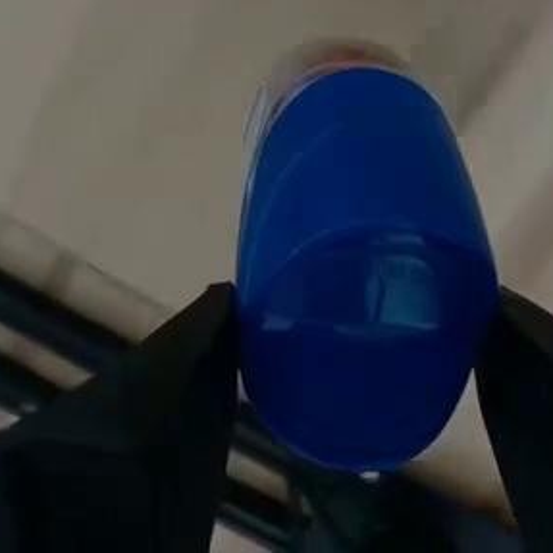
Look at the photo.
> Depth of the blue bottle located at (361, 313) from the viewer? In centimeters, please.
8.9cm.
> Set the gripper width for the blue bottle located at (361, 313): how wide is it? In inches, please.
1.5in.
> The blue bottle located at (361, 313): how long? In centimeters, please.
6.7cm.
